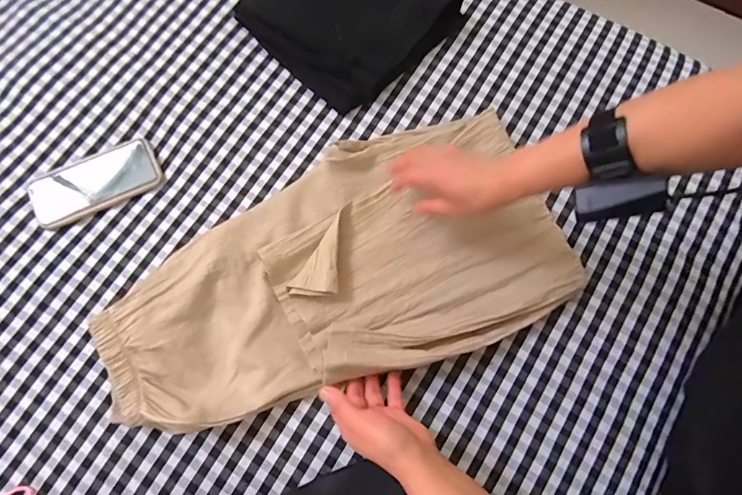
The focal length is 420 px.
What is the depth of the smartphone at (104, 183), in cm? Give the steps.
Edge pixels: (31, 207), (155, 157)
Physical span across the line of sight ≈ 18.6 cm
Apparent span = sqrt((155 - 31)^2 + (207 - 157)^2) = 134 px
Depth = focal length * physical span / apparent span = 420 * 18.6 / 134 = 58.3 cm
